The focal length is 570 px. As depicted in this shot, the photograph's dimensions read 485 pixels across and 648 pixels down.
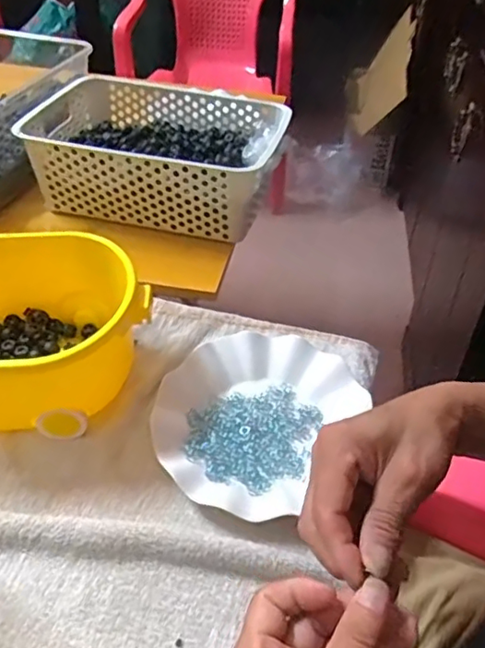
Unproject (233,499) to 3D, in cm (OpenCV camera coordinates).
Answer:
(-0.6, 13.1, 43.8)

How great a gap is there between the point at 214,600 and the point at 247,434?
0.131 m

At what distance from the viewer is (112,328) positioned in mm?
456

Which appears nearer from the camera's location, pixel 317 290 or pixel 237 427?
pixel 237 427

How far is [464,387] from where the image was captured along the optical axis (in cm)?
39.3

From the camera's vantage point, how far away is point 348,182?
1.817 m

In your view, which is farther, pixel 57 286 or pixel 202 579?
pixel 57 286

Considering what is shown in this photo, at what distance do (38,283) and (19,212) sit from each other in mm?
236

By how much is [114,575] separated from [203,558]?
0.207ft

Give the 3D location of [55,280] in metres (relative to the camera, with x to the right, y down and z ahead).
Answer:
(-0.182, -0.044, 0.566)

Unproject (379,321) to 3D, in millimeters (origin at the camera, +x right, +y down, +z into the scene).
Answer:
(363, -7, 1488)

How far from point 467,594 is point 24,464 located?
364mm

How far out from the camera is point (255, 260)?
4.739 feet

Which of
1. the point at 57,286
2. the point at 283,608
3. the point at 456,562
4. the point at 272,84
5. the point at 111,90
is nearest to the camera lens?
the point at 283,608

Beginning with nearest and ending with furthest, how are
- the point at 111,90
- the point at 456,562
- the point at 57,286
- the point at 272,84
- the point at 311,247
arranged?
the point at 456,562 < the point at 57,286 < the point at 111,90 < the point at 311,247 < the point at 272,84

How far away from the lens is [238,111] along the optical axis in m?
0.782

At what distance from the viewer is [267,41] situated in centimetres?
155.9

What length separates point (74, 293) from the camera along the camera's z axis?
0.579 m

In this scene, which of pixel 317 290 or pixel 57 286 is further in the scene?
pixel 317 290

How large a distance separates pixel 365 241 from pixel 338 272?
15.5 cm

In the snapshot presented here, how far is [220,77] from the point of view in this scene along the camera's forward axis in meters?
1.650

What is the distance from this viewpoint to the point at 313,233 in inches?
58.43

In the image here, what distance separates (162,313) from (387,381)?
104.3 centimetres
